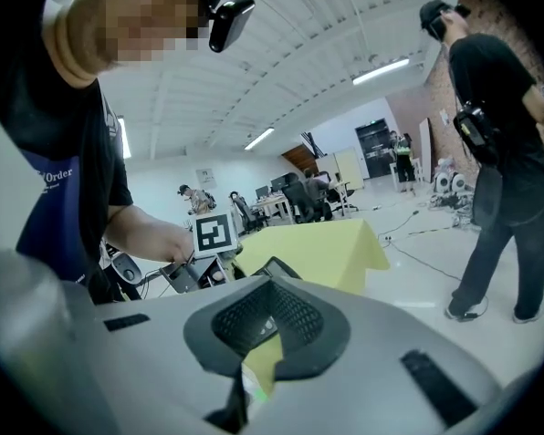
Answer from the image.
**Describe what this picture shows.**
A wide-angle view over a grey and black gripper shows a bright indoor workspace with several people, a yellow-covered table, a square black-and-white marker, and desks in the background.

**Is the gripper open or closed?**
The gripper looks open.

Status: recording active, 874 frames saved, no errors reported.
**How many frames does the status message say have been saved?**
It says 874 frames have been saved.

**How far do you reckon pixel <197, 107> is from the table at <314, 246>? Roughly is fine.**
Looks like 10 feet.

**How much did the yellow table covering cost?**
The photo can't tell me what the covering cost.

